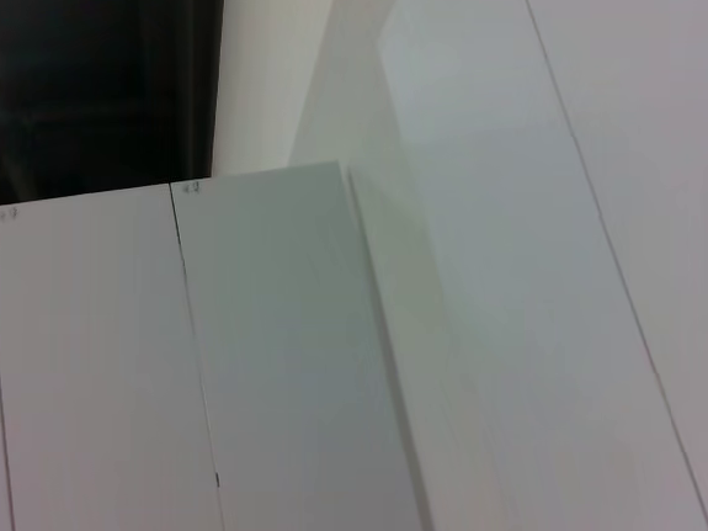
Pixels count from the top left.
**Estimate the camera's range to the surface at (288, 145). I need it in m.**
about 1.855 m

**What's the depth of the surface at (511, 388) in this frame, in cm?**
about 90.6 cm

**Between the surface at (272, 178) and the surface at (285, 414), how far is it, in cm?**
about 47.3 cm

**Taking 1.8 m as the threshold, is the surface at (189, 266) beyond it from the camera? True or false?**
false

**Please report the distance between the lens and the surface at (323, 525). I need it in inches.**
about 52.9 in

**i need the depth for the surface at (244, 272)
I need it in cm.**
about 145.0 cm

